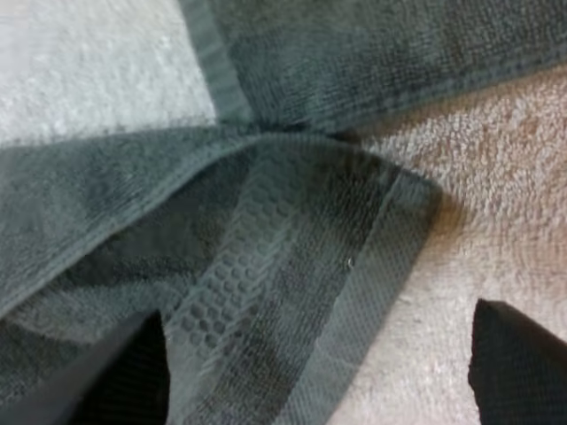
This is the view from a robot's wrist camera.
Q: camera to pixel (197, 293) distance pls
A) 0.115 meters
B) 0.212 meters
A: B
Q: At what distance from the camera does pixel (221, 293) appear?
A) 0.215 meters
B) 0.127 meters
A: A
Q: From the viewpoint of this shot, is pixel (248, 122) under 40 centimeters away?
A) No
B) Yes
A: B
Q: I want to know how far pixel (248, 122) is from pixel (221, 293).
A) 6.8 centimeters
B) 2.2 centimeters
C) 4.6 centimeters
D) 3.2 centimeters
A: A
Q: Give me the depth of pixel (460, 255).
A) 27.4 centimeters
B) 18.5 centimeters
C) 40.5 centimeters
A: B
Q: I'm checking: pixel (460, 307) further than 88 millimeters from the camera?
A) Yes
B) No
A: A
